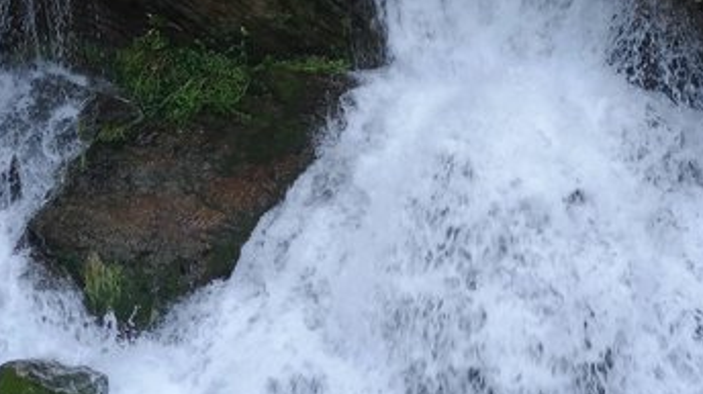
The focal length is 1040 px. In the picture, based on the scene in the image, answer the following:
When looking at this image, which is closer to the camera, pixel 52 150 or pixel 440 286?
pixel 440 286

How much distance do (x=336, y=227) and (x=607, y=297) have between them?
214cm

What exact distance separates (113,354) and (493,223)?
2925 millimetres

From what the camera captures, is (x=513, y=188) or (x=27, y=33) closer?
(x=513, y=188)

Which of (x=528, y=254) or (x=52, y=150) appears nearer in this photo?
(x=528, y=254)

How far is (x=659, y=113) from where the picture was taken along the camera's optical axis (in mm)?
7957

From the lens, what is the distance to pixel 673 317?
23.2 feet

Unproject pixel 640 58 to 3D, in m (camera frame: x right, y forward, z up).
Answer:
(2.33, 8.17, 1.11)

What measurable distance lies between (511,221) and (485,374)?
115 cm

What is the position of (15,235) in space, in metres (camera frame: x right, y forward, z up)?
(-2.64, 8.49, -0.30)

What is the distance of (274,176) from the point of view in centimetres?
839

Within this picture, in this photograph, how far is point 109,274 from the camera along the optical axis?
797 centimetres

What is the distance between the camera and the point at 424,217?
7720 millimetres

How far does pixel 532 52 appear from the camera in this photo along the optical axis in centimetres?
892

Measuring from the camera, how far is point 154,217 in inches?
325

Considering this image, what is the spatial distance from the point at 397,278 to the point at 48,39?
402 cm

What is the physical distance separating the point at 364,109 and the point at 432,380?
8.16 feet

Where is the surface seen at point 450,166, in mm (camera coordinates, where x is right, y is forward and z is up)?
(757, 7879, 233)

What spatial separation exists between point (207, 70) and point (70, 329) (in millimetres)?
2360

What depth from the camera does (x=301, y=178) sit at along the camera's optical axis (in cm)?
837

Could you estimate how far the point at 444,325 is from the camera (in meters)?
7.23
